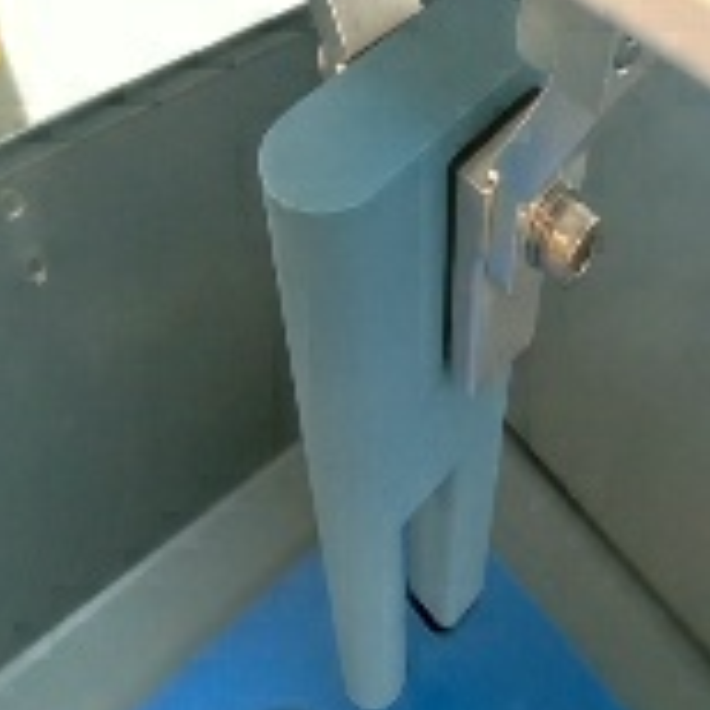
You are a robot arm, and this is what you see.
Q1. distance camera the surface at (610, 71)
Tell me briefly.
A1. It's roughly 10.0 cm from the lens.

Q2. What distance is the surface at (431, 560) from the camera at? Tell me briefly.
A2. It's about 21.4 cm away.

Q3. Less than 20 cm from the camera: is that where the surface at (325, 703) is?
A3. No.

